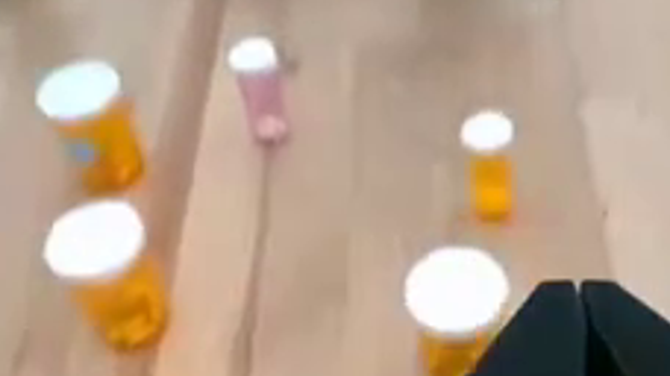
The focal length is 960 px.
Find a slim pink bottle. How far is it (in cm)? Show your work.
Pixel: (251, 57)
Endpoints: (246, 39), (280, 139)
Apparent size = sqrt((280 - 246)**2 + (139 - 39)**2) = 106 px
Actual size ~ 6.6 cm
Distance = focal length * actual size / apparent size = 960 * 6.6 / 106 = 59.8 cm
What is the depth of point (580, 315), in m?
0.095
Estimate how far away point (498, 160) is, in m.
0.494
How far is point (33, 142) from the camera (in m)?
0.592
